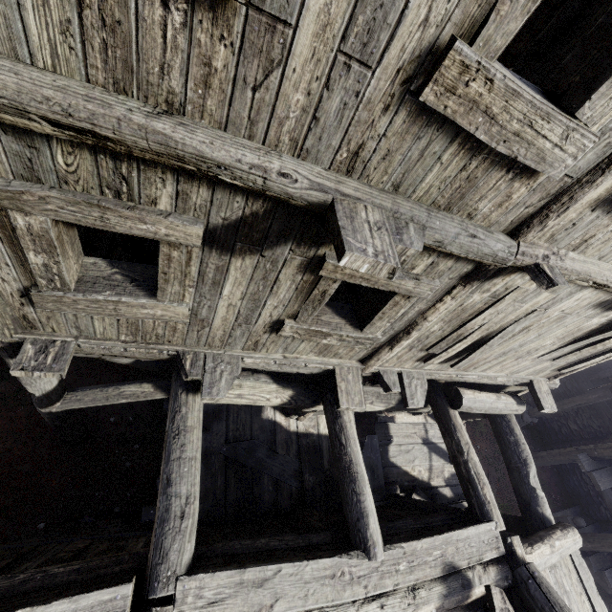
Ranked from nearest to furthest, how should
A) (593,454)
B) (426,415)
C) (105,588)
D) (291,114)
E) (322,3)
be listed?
(322,3)
(291,114)
(105,588)
(426,415)
(593,454)

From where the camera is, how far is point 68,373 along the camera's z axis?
7.83 m

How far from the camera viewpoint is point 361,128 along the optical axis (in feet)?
6.35

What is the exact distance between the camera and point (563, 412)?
11.8 meters

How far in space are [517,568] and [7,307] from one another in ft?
22.3

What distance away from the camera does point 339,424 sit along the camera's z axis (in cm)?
453

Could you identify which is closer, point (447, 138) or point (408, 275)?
point (447, 138)

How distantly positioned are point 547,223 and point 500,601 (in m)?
4.25

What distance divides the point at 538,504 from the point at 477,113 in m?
7.33

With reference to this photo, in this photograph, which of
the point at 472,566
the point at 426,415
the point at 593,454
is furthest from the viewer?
the point at 593,454

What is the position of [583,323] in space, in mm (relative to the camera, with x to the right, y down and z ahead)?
(3993, 254, 4398)

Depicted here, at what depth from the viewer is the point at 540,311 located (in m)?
3.91

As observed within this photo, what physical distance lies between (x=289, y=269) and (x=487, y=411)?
5.07 meters

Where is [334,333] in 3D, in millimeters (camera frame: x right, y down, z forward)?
(354, 342, 3836)

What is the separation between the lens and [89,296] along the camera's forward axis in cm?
287

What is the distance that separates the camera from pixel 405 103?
6.06 feet

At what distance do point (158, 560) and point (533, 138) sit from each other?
4.55 metres

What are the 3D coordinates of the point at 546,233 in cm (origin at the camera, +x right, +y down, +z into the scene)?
(227, -68, 289)

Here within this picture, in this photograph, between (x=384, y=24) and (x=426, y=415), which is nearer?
(x=384, y=24)

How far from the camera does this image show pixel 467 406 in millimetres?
5320

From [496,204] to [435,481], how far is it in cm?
786

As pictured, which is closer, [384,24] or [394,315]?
[384,24]

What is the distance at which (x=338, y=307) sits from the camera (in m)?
4.07
